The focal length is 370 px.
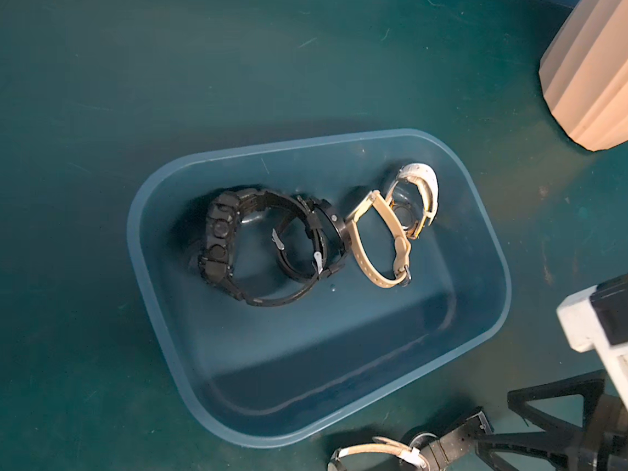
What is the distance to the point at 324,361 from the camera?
0.270 meters

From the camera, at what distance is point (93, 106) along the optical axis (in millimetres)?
295

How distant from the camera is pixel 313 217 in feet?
0.873

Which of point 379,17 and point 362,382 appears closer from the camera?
point 362,382

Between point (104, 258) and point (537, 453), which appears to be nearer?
point (537, 453)

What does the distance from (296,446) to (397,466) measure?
3.17 inches

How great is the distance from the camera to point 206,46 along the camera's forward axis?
0.335m

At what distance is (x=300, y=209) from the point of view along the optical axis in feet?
0.878

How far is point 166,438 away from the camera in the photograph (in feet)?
0.766

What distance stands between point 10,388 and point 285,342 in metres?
0.146

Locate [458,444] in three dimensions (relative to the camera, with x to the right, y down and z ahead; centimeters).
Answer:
(11.3, 15.5, 25.9)

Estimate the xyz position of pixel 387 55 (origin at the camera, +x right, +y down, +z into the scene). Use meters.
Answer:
(0.078, -0.168, 0.390)

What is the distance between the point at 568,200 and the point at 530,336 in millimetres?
185

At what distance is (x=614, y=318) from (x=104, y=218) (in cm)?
30.6

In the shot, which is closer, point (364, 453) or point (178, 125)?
point (364, 453)

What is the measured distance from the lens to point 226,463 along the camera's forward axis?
0.772ft

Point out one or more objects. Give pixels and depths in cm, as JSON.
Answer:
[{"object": "storage box", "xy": [134, 243], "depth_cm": 20.3}]

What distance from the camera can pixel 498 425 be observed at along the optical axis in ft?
0.941
